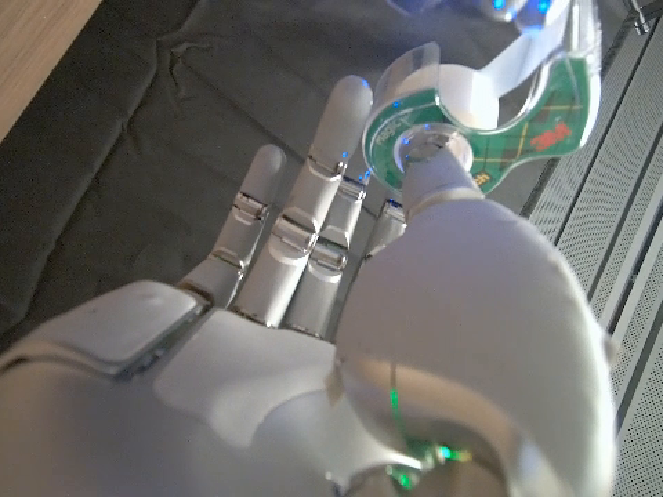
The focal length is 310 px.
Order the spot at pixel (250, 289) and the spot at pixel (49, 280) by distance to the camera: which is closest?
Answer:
the spot at pixel (250, 289)
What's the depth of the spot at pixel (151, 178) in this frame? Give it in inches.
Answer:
roughly 17.3 inches
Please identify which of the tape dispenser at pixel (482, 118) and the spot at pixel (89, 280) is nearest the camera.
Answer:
the tape dispenser at pixel (482, 118)
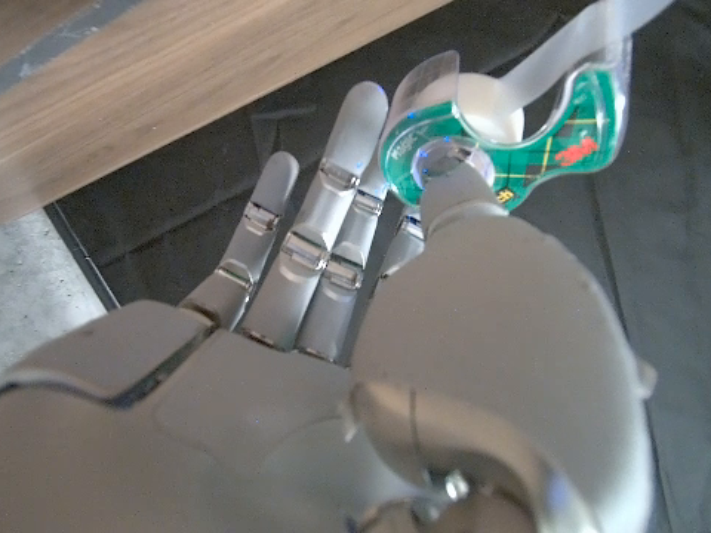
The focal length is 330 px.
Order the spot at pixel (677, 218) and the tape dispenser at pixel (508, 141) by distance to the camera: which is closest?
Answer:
the tape dispenser at pixel (508, 141)
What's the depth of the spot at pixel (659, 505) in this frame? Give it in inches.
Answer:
roughly 22.0 inches
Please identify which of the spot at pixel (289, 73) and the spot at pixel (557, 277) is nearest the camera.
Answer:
the spot at pixel (557, 277)
